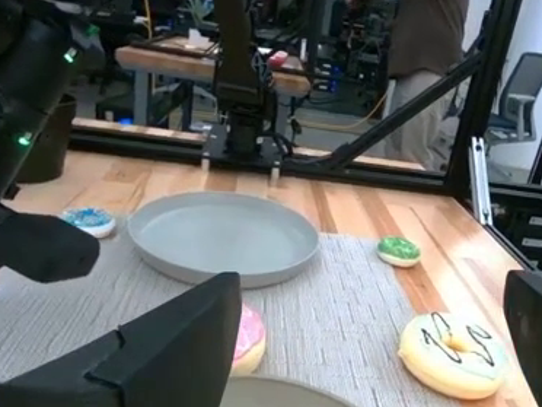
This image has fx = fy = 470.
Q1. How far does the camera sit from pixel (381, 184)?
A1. 77.5 centimeters.

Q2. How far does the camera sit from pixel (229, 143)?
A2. 75.9 centimeters.

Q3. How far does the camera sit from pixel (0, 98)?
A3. 28.3 centimeters.

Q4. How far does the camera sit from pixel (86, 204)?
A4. 57.2 centimeters.

